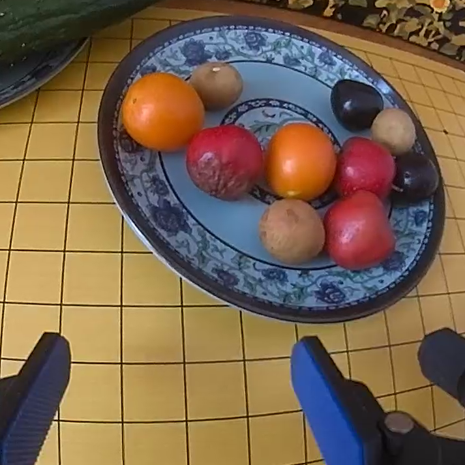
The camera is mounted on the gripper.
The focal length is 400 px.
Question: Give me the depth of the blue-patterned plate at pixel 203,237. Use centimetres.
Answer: Approximately 16.0 cm

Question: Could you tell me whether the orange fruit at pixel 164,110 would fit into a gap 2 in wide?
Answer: Yes

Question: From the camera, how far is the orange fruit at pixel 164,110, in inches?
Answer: Approximately 6.0 in

